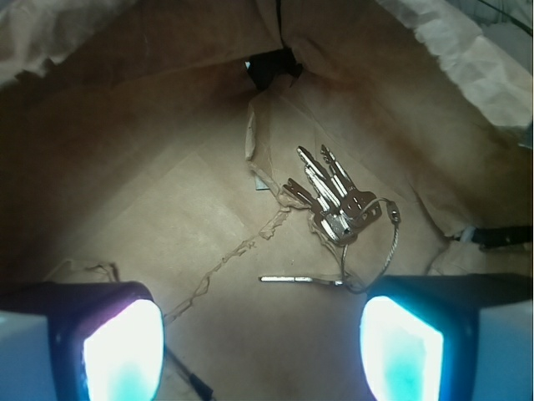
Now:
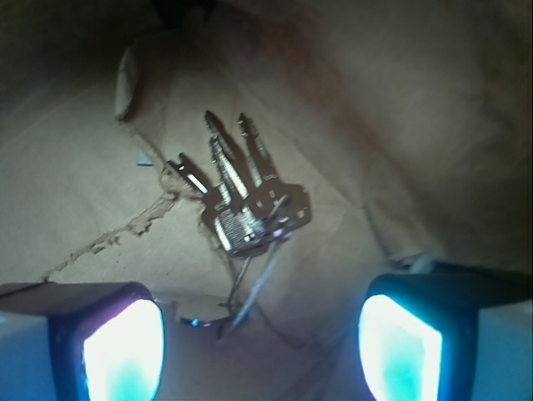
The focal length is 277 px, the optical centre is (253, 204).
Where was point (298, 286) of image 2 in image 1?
[381, 261]
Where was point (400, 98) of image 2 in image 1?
[440, 131]
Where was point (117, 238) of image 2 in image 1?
[253, 243]
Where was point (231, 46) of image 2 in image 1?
[309, 99]
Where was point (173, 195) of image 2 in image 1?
[288, 208]
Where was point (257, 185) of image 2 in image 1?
[343, 195]
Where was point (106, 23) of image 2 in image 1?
[215, 89]
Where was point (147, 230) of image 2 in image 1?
[273, 235]
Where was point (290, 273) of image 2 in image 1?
[375, 252]
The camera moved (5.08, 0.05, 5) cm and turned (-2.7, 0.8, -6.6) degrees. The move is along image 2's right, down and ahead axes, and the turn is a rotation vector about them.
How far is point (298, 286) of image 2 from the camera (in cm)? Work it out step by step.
Match in image 1: (381, 261)
Lens distortion: small
With the camera's turn undone = (381, 261) rotated by (2.7, -0.8, 6.6) degrees = (369, 261)
Parallax in x = 369 - 298 = 71 px
Pixels from centre = 369 - 253 = 116 px
Depth = (focal length * move right - pixels from centre * move ahead) / parallax = (277 * 5.08 - 116 * 5) / 71 = (1407.16 - 580) / 71 = 827.16 / 71 = 11.7 cm
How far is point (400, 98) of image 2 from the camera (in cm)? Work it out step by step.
Match in image 1: (440, 131)
Lens distortion: too large to triangulate
Estimated depth: about 8.3 cm
